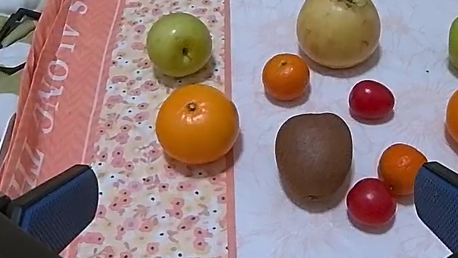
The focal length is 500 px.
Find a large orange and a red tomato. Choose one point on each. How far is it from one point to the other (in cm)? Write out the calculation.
Large orange: at (195, 119), depth ≈ 33.0 cm
Red tomato: at (371, 101), depth ≈ 36.3 cm
Gap in the image plane ≈ 12.8 cm
Depth gap = 36.3 − 33.0 = 3.3 cm
Straight-line distance = √(gap in the image plane² + depth gap²) = √(12.8² + 3.3²) = 13.2 cm
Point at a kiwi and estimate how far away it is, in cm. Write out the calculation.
Pixel: (312, 145)
Edge pixels: (313, 114), (313, 202)
Size in pixels = 202 − 114 = 88 px
True size ≈ 5.9 cm
Distance from the camera = focal length × true size ÷ size in pixels = 500 × 5.9 ÷ 88 = 33.5 cm
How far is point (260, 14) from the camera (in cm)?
47.2
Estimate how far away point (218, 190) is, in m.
0.34
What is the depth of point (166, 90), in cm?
40.6
